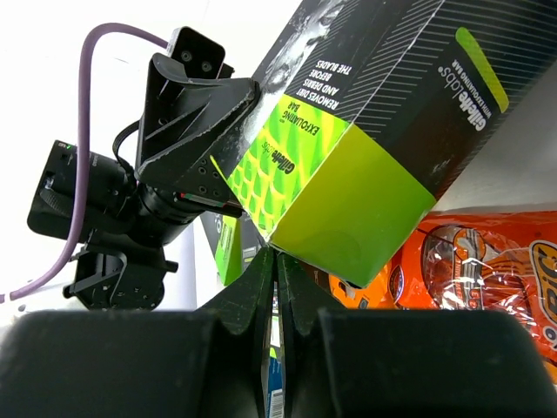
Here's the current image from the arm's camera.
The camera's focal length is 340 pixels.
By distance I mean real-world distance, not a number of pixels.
**Question:** How far from point (91, 202) is point (364, 52)?
**Answer:** approx 220 millimeters

**Question:** how far away is point (364, 52) from the camera in this shot
**Answer:** Maybe 110 millimeters.

**Question:** what is distance of point (91, 202) to the camera
**Answer:** 250 millimeters, roughly.

**Question:** Pick the farther one: point (474, 206) or point (546, 111).
**Answer:** Looks like point (474, 206).

**Question:** Depth estimate for point (430, 57), please.
**Answer:** 95 millimeters from the camera.

**Question:** Say how far point (479, 199) is from point (474, 206).
**Answer:** 4 millimeters

**Question:** Say the depth of point (479, 199).
**Answer:** Maybe 175 millimeters.

